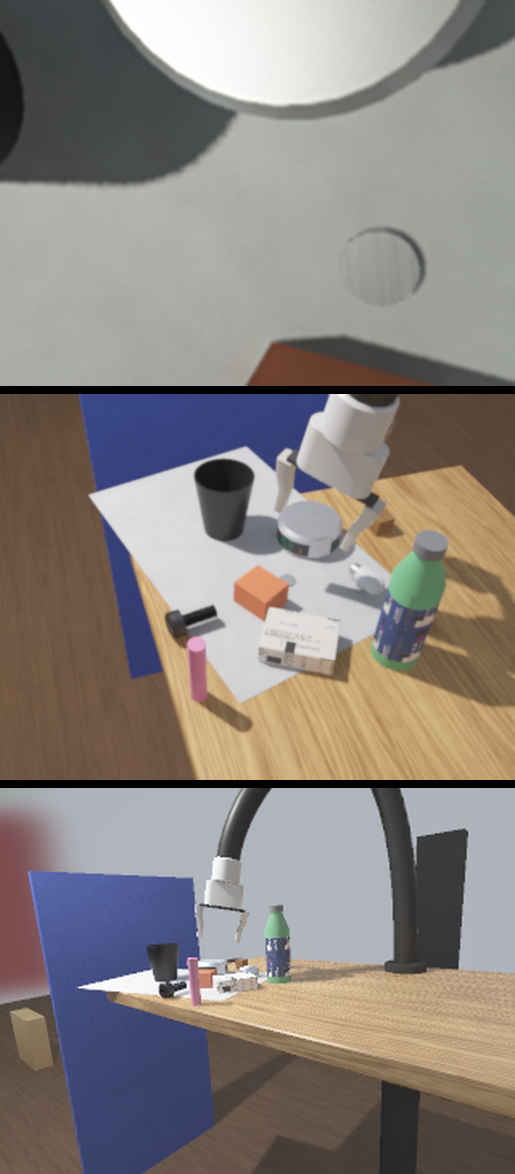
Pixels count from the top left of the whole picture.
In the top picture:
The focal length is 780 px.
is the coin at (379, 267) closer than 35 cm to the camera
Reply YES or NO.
YES
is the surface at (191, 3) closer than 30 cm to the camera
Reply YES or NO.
YES
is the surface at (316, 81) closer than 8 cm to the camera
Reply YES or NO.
NO
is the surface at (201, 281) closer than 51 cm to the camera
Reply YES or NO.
YES
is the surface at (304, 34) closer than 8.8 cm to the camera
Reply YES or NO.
NO
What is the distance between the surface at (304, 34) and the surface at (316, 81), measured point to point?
Best guess: 0.9 cm.
